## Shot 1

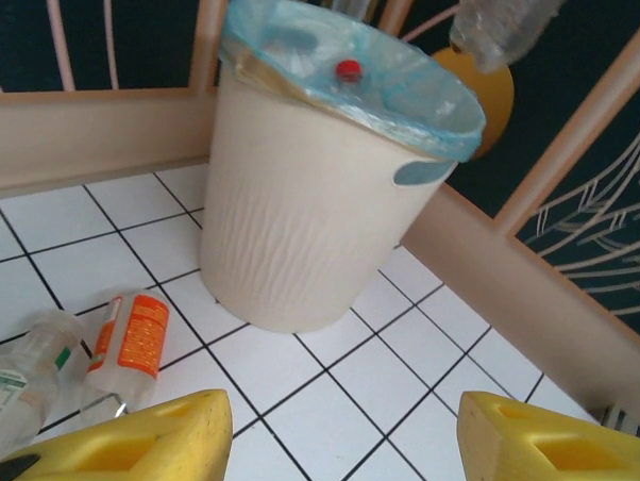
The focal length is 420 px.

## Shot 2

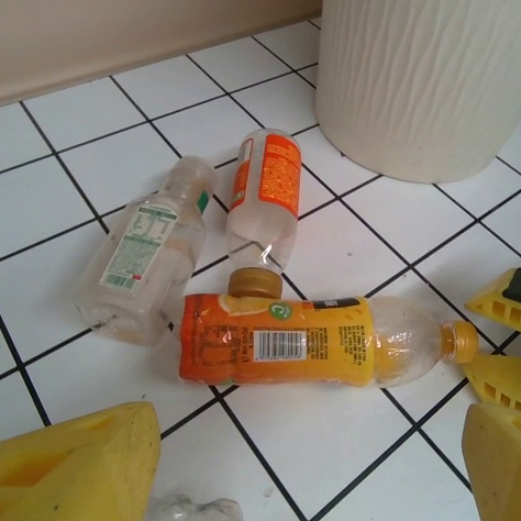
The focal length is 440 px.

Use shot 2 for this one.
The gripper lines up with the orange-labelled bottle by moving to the right.
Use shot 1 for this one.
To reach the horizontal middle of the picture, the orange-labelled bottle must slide right.
